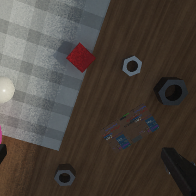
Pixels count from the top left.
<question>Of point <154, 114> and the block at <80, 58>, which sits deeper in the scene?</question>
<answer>point <154, 114></answer>
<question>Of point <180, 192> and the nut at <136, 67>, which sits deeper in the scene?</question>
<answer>point <180, 192></answer>
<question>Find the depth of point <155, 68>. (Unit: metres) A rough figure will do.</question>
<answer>0.29 metres</answer>
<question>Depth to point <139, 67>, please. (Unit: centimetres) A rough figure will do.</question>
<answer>27 centimetres</answer>
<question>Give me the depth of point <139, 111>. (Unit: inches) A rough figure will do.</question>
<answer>12 inches</answer>
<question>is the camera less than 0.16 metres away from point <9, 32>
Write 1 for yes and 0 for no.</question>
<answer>0</answer>
